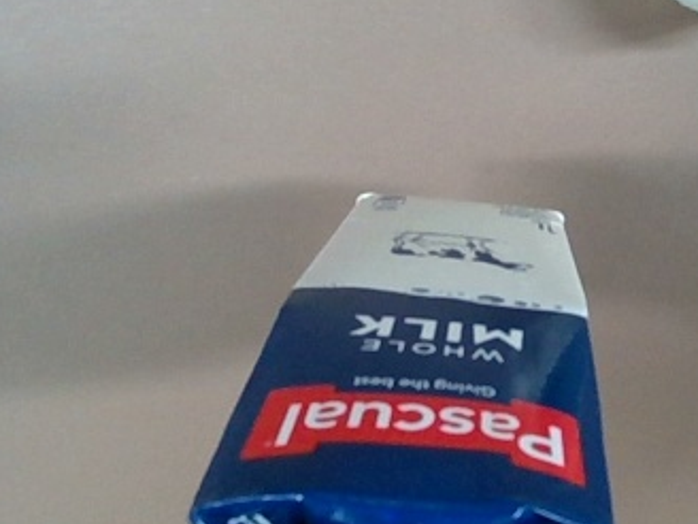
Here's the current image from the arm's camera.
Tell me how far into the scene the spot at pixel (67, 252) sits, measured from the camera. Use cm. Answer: 46.4
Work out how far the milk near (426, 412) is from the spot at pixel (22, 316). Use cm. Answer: 39.5
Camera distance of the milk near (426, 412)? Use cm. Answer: 13.1
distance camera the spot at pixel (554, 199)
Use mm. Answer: 431
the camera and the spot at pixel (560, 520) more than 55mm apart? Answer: yes
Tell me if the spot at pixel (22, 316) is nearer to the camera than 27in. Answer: yes
